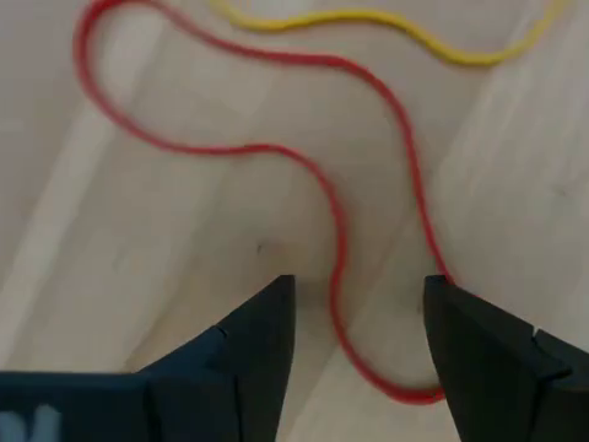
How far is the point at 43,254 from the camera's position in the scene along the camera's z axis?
0.375 ft

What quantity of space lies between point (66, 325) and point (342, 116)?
97mm

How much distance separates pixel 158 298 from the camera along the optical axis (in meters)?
0.11

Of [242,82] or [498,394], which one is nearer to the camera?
[498,394]

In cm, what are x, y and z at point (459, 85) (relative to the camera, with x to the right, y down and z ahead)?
(4.1, -3.4, 9.7)

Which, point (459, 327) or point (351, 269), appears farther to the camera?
point (351, 269)

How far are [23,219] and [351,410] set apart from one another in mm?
106

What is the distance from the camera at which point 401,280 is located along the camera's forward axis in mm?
103

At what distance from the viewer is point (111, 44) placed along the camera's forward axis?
4.17 inches

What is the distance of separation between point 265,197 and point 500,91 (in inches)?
2.53

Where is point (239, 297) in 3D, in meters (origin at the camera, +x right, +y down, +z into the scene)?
(-0.015, 0.021, 0.109)

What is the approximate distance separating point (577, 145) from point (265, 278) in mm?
86

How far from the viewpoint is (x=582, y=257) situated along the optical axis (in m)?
0.10

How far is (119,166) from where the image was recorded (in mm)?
109

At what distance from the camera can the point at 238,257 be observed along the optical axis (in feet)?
0.35

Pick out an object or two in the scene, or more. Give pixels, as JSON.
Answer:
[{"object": "red band", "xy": [339, 233]}, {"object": "yellow band", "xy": [384, 17]}]

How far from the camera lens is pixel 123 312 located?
0.11 metres
